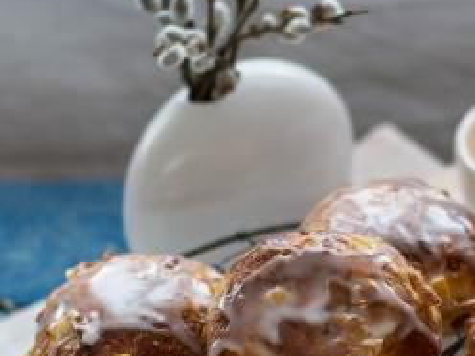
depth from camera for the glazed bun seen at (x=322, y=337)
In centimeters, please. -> Around 73.2 centimeters.
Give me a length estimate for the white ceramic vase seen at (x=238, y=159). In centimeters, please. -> Around 11.4 centimeters.
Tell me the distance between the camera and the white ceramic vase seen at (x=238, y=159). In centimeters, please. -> Around 93.5 centimeters.
